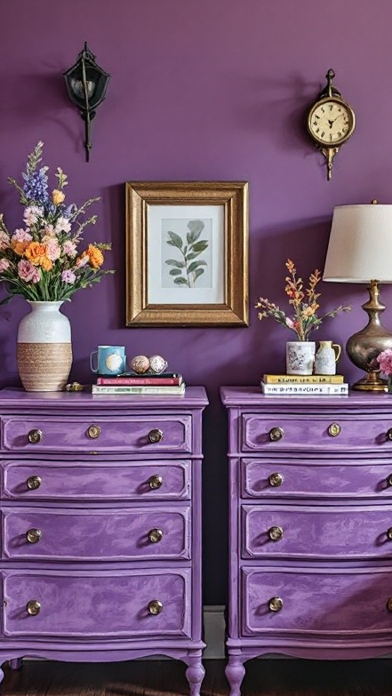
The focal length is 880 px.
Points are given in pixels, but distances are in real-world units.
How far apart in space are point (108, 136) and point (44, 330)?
2.69ft

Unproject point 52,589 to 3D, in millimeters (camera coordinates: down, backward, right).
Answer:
(811, -2947, -483)

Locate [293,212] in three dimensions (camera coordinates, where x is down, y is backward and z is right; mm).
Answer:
(-524, -3397, 379)

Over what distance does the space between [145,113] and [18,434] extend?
1330mm

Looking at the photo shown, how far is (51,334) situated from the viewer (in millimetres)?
3128

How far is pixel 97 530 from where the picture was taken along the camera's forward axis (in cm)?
294

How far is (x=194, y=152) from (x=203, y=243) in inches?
13.8

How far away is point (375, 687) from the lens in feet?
10.1

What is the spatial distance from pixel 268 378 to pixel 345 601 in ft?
2.61

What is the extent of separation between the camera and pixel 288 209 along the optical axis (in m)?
3.40

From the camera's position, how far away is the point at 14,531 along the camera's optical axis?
296cm

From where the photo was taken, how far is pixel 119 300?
342 centimetres

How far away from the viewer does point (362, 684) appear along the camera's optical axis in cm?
311

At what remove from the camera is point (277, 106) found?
11.1 ft

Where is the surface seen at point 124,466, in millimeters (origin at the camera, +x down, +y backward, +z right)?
(396, -2944, -238)

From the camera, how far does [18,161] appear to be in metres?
3.40

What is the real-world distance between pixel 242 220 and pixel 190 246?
22 cm

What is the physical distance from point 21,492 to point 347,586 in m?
1.14
